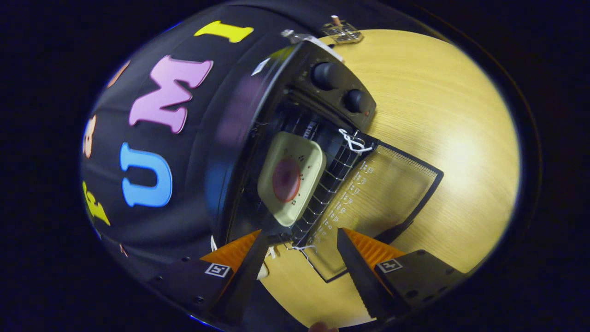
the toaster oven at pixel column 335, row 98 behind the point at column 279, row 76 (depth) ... 2 inches.
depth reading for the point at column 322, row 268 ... 10 inches.
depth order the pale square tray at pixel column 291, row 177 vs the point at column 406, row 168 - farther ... The pale square tray at pixel column 291, row 177.
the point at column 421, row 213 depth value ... 6 inches.
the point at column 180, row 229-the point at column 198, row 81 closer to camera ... The point at column 198, row 81.
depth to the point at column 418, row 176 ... 7 inches.
